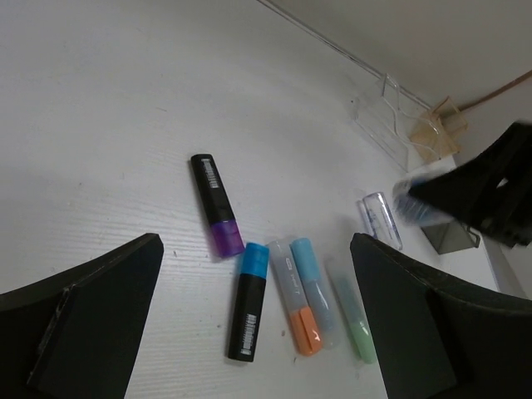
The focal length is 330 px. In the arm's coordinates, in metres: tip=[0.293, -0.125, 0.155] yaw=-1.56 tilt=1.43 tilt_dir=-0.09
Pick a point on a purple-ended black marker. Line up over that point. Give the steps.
Purple-ended black marker: pixel (217, 207)
Where the gripper would land: (151, 299)
Gap right in the image: about 0.042 m
Gap up in the image: about 0.089 m
Image right, in the arm's axes = (cos(yaw), sin(yaw)) = (cos(-1.56), sin(-1.56)) = (0.011, -1.000)
Image up, in the arm's axes = (-sin(yaw), cos(yaw)) = (1.000, 0.011)
Move = gap right * image right + gap up * image up = 0.042 * (0.011, -1.000) + 0.089 * (1.000, 0.011) = (0.089, -0.041) m
Goal = tip + move = (0.293, -0.125) + (0.089, -0.041) = (0.382, -0.166) m
Length of the move = sqrt(0.089^2 + (-0.041)^2) = 0.098 m
Lined up before moving (within 0.02 m)? 0.098 >= 0.02, so no
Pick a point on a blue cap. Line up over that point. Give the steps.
Blue cap: pixel (255, 253)
Where the gripper would land: (151, 299)
Gap right in the image: about 0.087 m
Gap up in the image: about 0.052 m
Image right, in the arm's axes = (cos(yaw), sin(yaw)) = (cos(-1.56), sin(-1.56)) = (0.011, -1.000)
Image up, in the arm's axes = (-sin(yaw), cos(yaw)) = (1.000, 0.011)
Move = gap right * image right + gap up * image up = 0.087 * (0.011, -1.000) + 0.052 * (1.000, 0.011) = (0.053, -0.086) m
Goal = tip + move = (0.293, -0.125) + (0.053, -0.086) = (0.346, -0.211) m
Length of the move = sqrt(0.053^2 + (-0.086)^2) = 0.101 m
Lined up before moving (within 0.02 m)? 0.101 >= 0.02, so no
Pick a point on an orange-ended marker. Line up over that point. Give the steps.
Orange-ended marker: pixel (305, 330)
Where the gripper would land: (151, 299)
Gap right in the image: about 0.148 m
Gap up in the image: about -0.013 m
Image right, in the arm's axes = (cos(yaw), sin(yaw)) = (cos(-1.56), sin(-1.56)) = (0.011, -1.000)
Image up, in the arm's axes = (-sin(yaw), cos(yaw)) = (1.000, 0.011)
Move = gap right * image right + gap up * image up = 0.148 * (0.011, -1.000) + (-0.013) * (1.000, 0.011) = (-0.011, -0.148) m
Goal = tip + move = (0.293, -0.125) + (-0.011, -0.148) = (0.282, -0.273) m
Length of the move = sqrt((-0.011)^2 + (-0.148)^2) = 0.148 m
Lined up before moving (within 0.02 m)? 0.148 >= 0.02, so no
